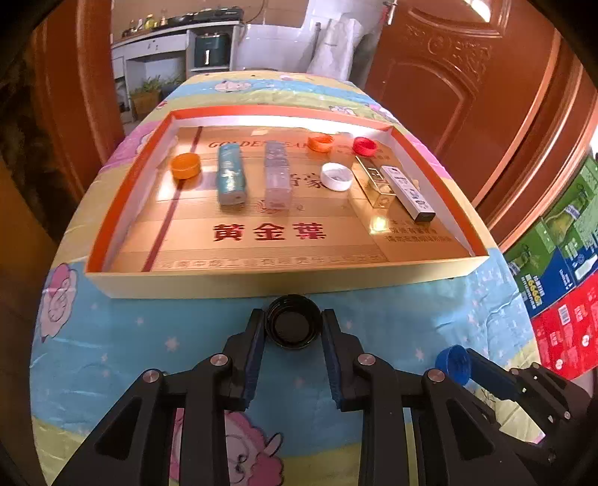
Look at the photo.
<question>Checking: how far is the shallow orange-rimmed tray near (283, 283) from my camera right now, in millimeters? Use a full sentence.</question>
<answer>The camera sees the shallow orange-rimmed tray near (283, 283) at a depth of 124 mm.</answer>
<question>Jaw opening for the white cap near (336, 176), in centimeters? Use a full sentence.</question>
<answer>In reality, the white cap near (336, 176) is 3.0 cm wide.</answer>
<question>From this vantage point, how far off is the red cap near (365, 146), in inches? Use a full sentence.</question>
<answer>Along the camera's viewing axis, the red cap near (365, 146) is 10.3 in out.</answer>
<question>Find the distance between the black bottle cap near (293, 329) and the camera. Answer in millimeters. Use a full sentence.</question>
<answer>The range from the camera to the black bottle cap near (293, 329) is 121 mm.</answer>
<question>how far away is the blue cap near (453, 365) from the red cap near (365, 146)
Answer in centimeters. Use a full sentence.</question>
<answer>The red cap near (365, 146) and the blue cap near (453, 365) sit about 25.8 cm from each other.</answer>
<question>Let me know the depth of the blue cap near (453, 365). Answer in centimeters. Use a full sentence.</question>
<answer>In this image, the depth of the blue cap near (453, 365) is roughly 11.5 cm.</answer>
